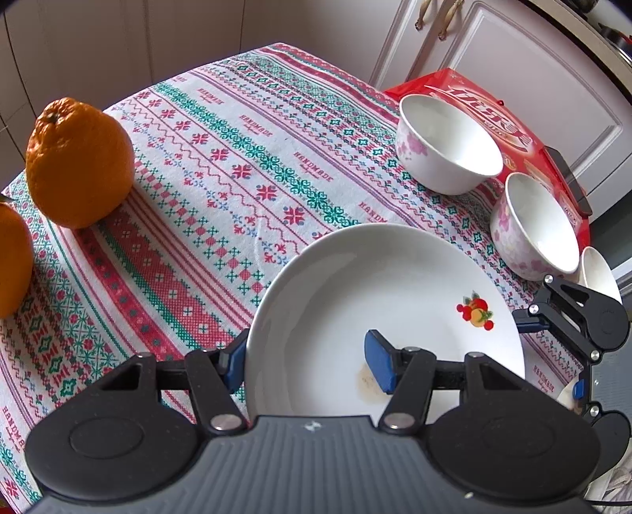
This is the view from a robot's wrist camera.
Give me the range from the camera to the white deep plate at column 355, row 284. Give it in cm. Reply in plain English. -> It's roughly 16.7 cm from the lens.
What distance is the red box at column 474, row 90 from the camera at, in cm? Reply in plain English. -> Roughly 44.5 cm.
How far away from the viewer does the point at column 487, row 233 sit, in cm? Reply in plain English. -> About 24.9 cm.
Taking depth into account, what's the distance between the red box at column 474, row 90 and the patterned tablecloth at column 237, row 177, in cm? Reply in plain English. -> Somewhere around 52.7 cm.
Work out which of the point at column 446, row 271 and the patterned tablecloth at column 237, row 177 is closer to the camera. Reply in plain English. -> Pretty sure it's the point at column 446, row 271.
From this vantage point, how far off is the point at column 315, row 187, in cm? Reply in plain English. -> Estimated at 22.2 cm.
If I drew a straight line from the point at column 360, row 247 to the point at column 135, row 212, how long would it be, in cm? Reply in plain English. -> Around 15.7 cm.
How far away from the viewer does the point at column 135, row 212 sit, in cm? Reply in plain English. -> Its depth is about 18.1 cm.
